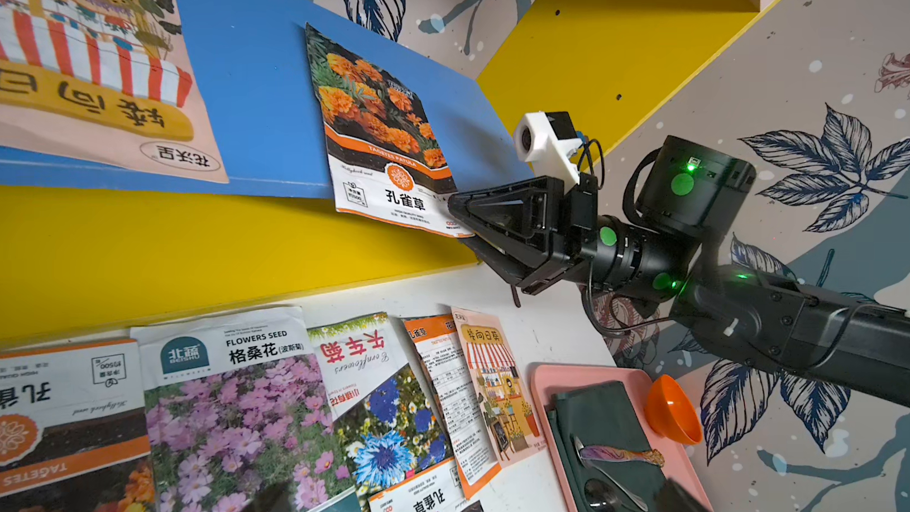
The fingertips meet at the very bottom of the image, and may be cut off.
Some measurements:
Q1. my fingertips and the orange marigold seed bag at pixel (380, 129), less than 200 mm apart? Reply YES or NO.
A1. NO

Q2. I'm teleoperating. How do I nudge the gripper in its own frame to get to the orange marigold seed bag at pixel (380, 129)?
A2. left by 73 mm; up by 55 mm; forward by 254 mm

